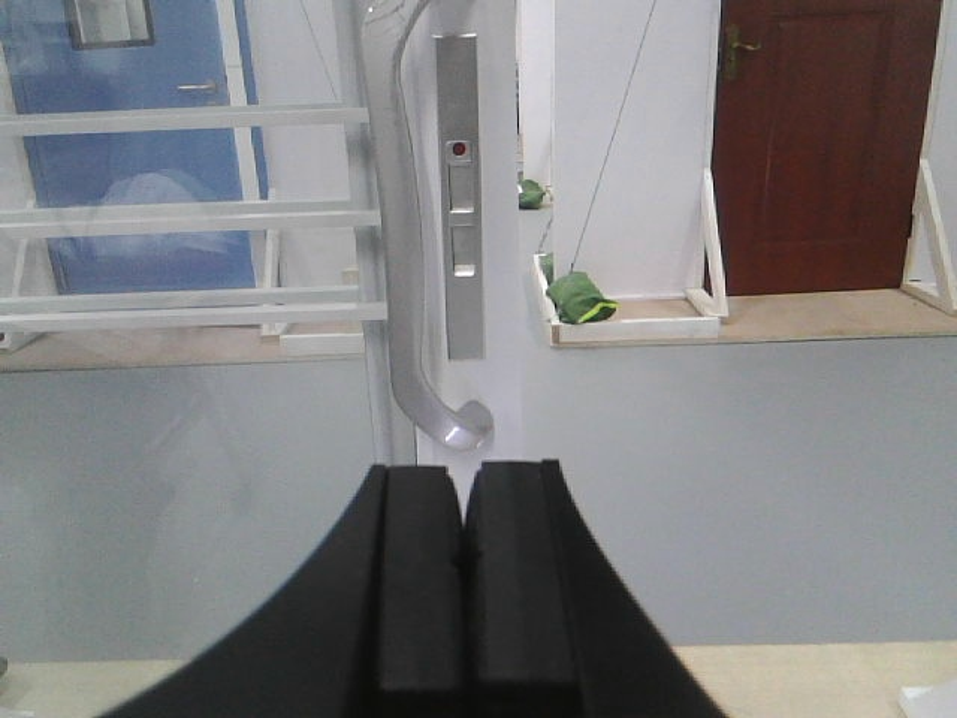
**Is the lock plate near x=464, y=193 narrower than a width of 40mm? Answer yes or no.**
Yes

**In the wrist camera's frame, what's the left/right, up/down and forward/back translation from the lock plate near x=464, y=193 to the handle near x=399, y=226?**
Left by 38mm, down by 28mm, back by 49mm

